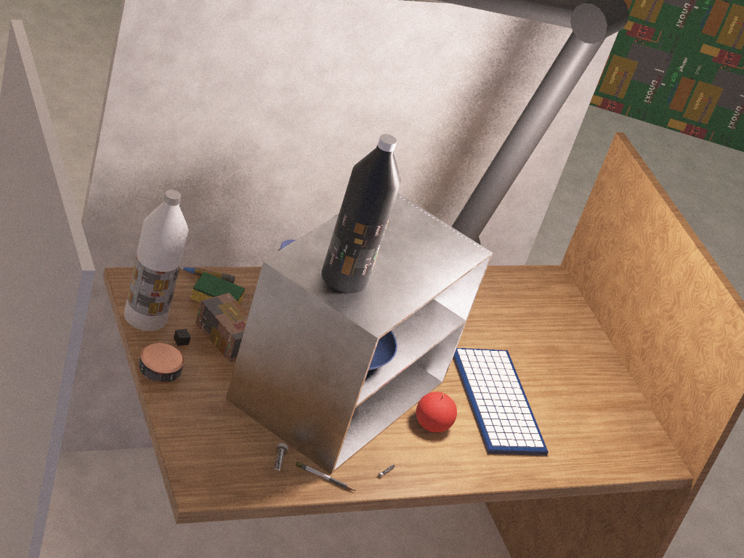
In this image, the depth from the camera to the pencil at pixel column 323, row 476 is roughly 3.05 m.
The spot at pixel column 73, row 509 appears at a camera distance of 3.81 m.
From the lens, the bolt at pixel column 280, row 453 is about 3.05 m away.
